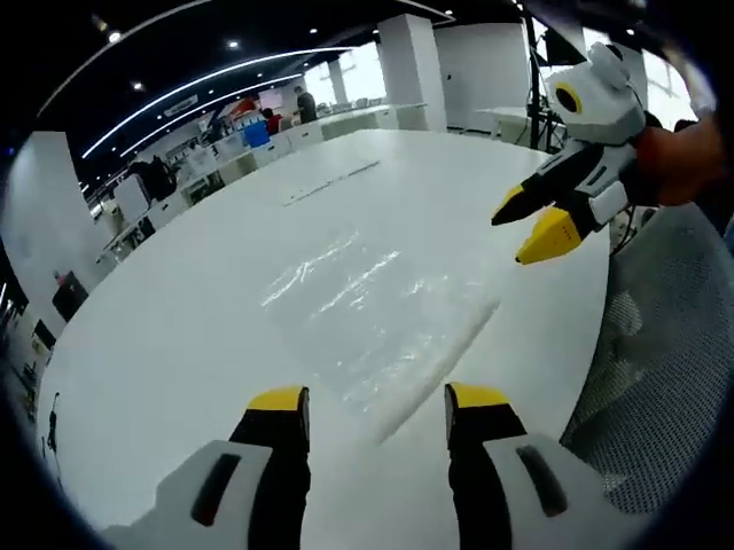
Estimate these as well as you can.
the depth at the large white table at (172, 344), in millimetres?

It's 248 mm away.

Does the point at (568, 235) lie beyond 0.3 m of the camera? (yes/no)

no

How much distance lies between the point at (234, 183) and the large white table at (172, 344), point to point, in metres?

The distance is about 0.801 m.

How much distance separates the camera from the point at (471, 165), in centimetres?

Somewhere near 52.3 cm.

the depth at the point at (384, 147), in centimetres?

The camera is 75.0 cm from the point at (384, 147).

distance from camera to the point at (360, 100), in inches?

It's about 142.5 in away.

